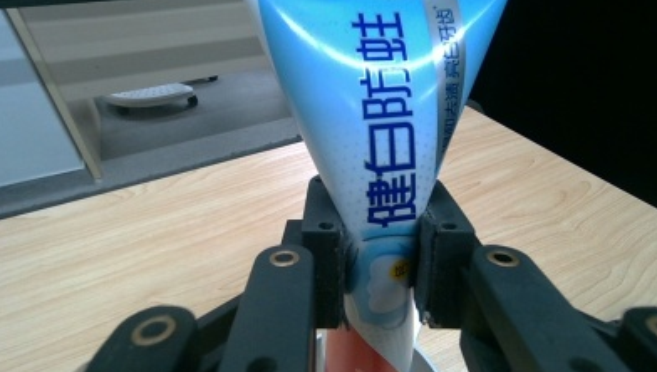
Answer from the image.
Query: The point at (409, 134) — depth?
A. 13.4 cm
B. 7.7 cm
Result: B
Query: Give me the depth of the toothpaste tube at pixel (382, 106).
A. 7.5 cm
B. 2.6 cm
C. 4.4 cm
D. 12.8 cm
Result: A
Query: Would you say the point at (327, 104) sits under 5 cm away from the camera?
A. Yes
B. No
Result: B
Query: So how far is the toothpaste tube at pixel (382, 106) from the point at (409, 134), in centimetres?
Result: 0.9 cm
Query: Judging from the image, how far is the point at (406, 227) from the point at (327, 104)?
A. 32.6 cm
B. 3.4 cm
C. 7.2 cm
D. 15.3 cm
Result: B
Query: How far from the point at (344, 218) is the point at (453, 307)?
A. 3.2 cm
B. 6.1 cm
Result: A
